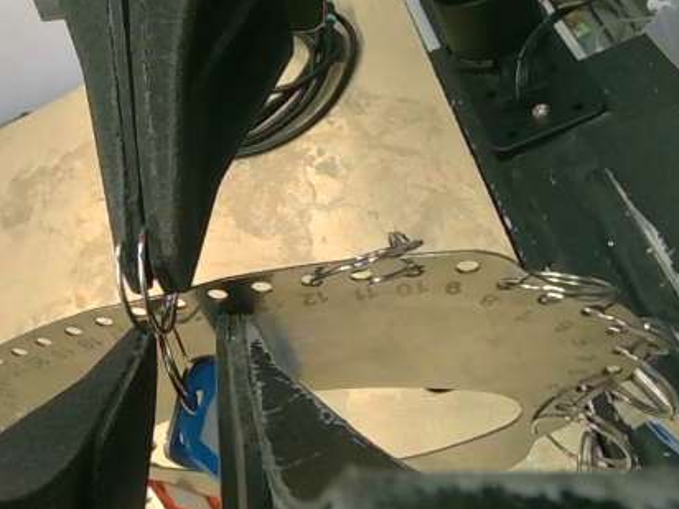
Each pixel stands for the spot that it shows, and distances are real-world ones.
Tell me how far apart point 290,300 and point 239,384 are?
4.2cm

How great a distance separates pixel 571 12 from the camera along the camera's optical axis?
1.619 feet

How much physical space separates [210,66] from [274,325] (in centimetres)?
5.8

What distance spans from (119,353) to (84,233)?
0.49m

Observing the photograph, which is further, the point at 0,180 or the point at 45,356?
the point at 0,180

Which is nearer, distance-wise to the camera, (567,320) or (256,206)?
(567,320)

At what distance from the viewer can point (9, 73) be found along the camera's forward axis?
769mm

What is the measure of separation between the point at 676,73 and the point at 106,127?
40.2cm

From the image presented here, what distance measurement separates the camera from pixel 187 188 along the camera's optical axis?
0.13 meters

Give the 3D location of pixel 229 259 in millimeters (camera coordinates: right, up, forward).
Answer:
(-79, -3, 503)

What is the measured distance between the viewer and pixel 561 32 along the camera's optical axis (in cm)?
49.6

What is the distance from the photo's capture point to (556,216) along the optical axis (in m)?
0.42

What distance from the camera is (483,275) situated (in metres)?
0.16

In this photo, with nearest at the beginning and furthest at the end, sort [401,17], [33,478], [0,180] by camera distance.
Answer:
[33,478] → [401,17] → [0,180]

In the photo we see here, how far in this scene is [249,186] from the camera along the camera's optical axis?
1.763ft

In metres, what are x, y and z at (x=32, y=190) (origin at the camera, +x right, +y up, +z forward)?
(-0.303, 0.063, 0.660)

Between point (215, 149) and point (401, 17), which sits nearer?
point (215, 149)

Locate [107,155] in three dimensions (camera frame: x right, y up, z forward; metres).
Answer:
(-0.043, 0.018, 0.125)

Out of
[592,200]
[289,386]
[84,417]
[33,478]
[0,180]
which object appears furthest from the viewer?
[0,180]

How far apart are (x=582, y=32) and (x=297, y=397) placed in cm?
44.5

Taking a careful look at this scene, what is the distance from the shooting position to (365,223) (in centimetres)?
47.4

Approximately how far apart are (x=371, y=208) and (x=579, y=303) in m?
0.32

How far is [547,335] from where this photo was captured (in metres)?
0.17
